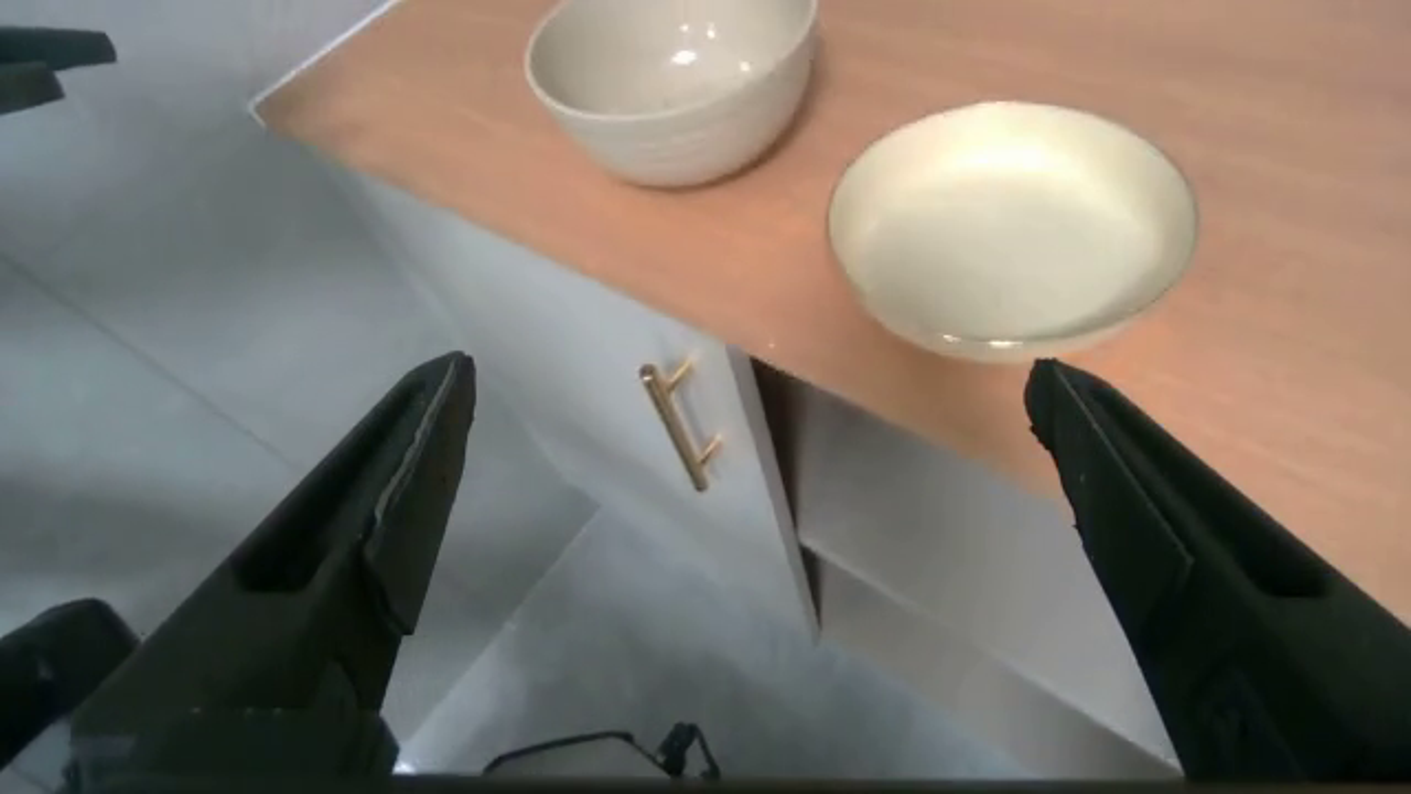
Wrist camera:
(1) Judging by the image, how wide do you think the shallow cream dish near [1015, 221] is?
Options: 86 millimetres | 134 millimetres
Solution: 134 millimetres
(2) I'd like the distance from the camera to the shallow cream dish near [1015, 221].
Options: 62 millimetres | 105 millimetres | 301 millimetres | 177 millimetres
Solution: 301 millimetres
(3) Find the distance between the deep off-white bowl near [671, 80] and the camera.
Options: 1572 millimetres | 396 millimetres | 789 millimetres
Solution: 396 millimetres
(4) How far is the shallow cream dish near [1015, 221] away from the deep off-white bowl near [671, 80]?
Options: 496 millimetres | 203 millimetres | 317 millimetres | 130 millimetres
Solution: 203 millimetres
